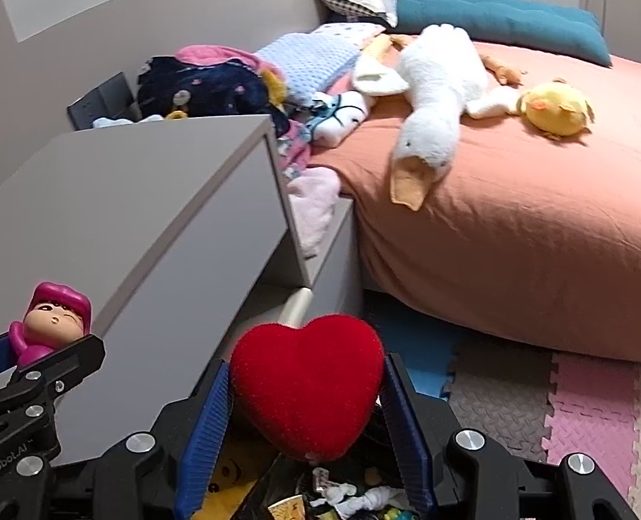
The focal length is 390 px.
What distance is the point at x=120, y=182 from the camera at in cm? A rough figure will do. 41
Depth of the salmon-sheeted bed at x=588, y=223 from the viewer in cm? A rough figure will do. 69
Need depth of the white plush goose at x=437, y=97 from the camera. Use cm. A rough figure will do. 87
How far does the red heart at x=310, y=388 lie from the point of view of this shot in cm? A rough figure will do. 11
Check whether the distance from the camera to the point at x=82, y=45 is below 30 cm. True or false? false
From the salmon-sheeted bed at x=588, y=223, how far is the point at x=605, y=110 in cm? A rough figure will do. 63
Depth check: which is nearer the camera, the point at x=605, y=110 or the point at x=484, y=222? point at x=484, y=222
